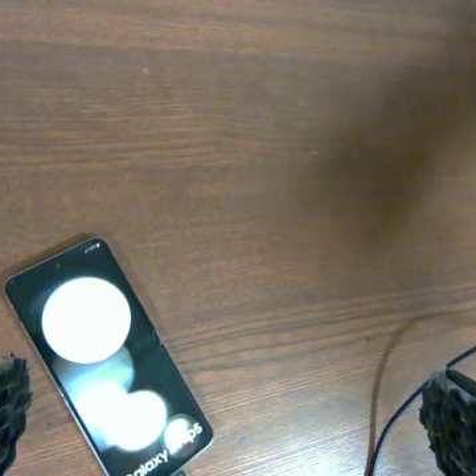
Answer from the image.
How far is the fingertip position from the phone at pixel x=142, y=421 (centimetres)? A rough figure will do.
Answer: 22 cm, roughly.
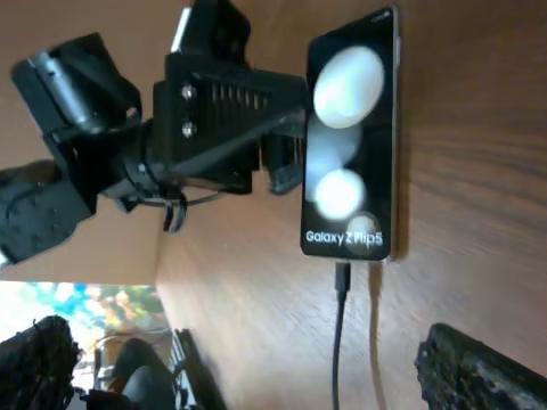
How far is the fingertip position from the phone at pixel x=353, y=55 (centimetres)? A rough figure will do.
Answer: 23 cm, roughly.
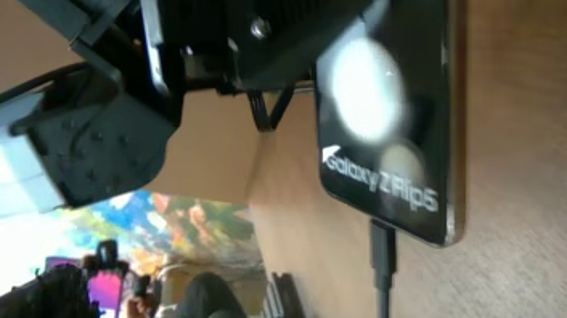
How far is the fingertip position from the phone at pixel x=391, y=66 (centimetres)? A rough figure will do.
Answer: 9 cm, roughly.
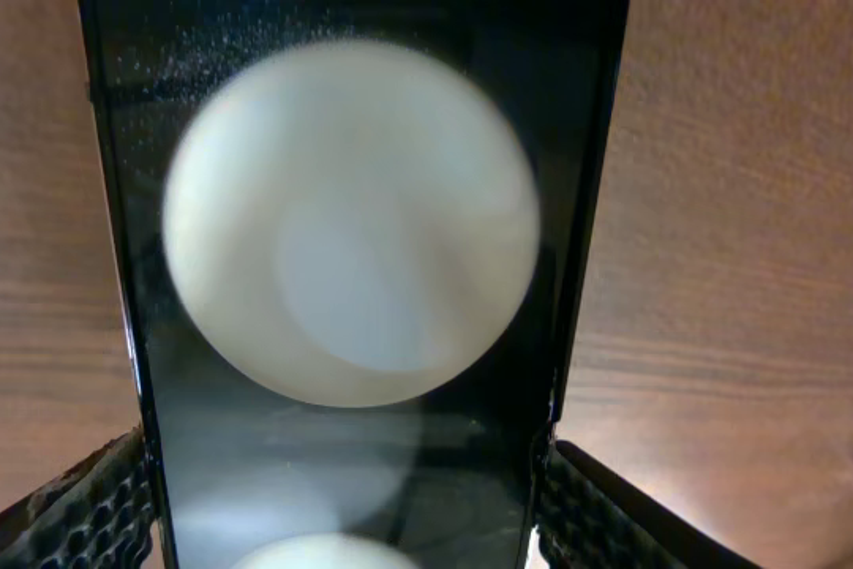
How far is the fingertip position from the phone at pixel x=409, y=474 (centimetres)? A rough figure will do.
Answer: 1 cm, roughly.
